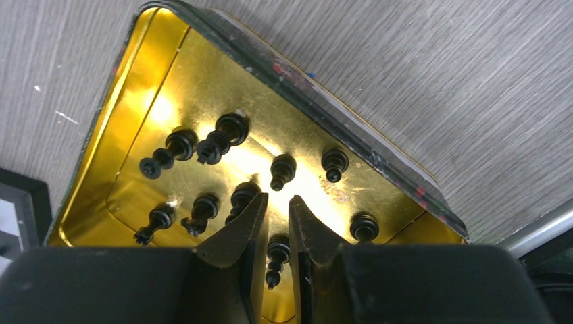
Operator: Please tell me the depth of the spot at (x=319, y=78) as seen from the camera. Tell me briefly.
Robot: The range from the camera to the spot at (x=319, y=78) is 15.7 centimetres.
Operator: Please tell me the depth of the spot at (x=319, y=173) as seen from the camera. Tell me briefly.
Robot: The range from the camera to the spot at (x=319, y=173) is 17.6 centimetres.
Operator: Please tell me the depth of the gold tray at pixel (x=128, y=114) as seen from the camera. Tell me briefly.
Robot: The range from the camera to the gold tray at pixel (x=128, y=114) is 16.0 centimetres.
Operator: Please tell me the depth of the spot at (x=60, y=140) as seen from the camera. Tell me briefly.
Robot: The range from the camera to the spot at (x=60, y=140) is 20.6 centimetres.
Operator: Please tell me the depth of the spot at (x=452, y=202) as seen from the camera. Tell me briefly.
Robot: The range from the camera to the spot at (x=452, y=202) is 17.2 centimetres.
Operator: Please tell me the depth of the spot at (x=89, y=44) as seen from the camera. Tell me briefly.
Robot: The range from the camera to the spot at (x=89, y=44) is 17.3 centimetres.
